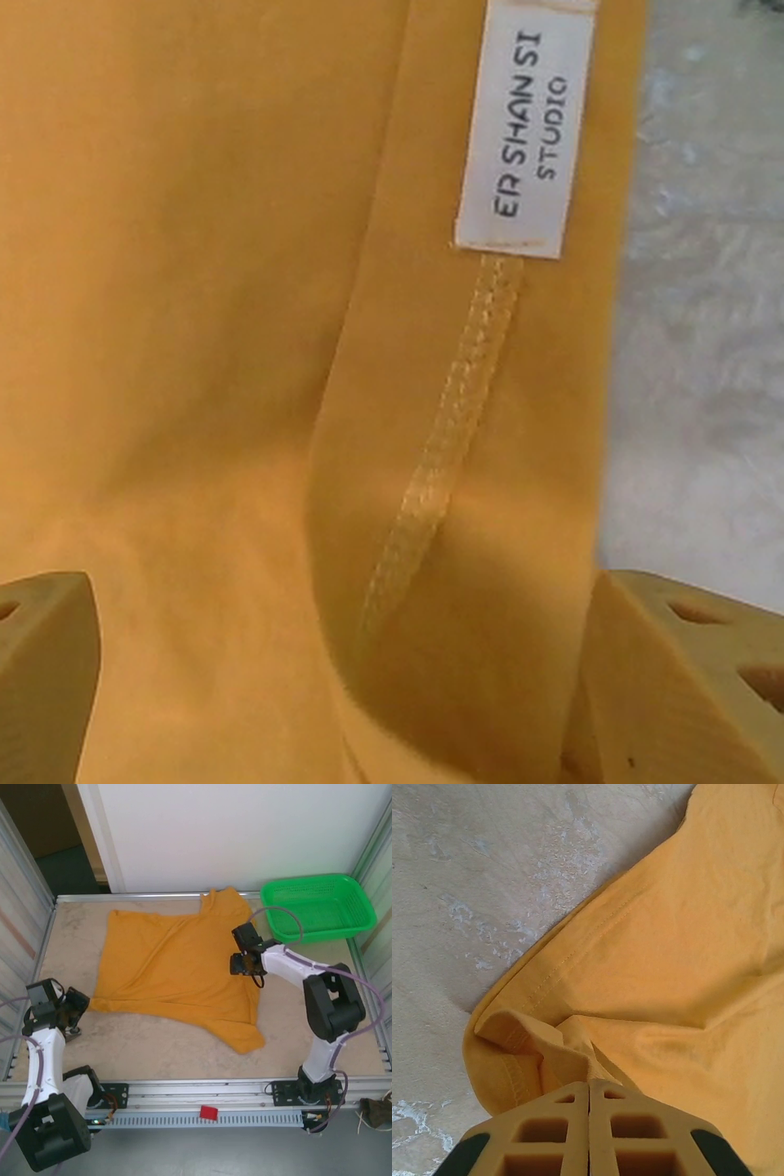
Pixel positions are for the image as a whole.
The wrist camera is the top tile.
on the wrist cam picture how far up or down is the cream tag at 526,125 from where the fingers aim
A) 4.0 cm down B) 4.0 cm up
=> B
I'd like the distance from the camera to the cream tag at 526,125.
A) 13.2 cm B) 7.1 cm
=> A
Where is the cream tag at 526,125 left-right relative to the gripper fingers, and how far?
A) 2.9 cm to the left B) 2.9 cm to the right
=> B
